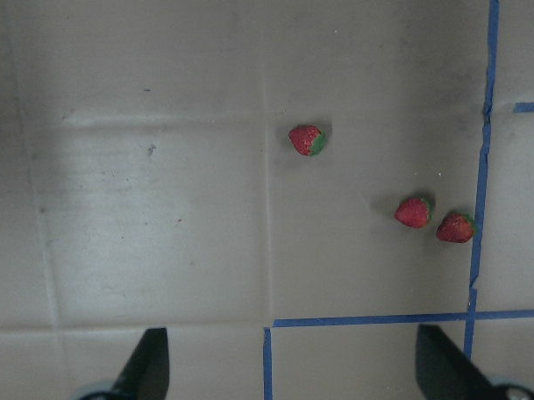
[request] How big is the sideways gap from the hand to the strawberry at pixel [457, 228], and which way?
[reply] 7.8 in to the right
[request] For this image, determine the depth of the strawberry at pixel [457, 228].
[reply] 17.1 in
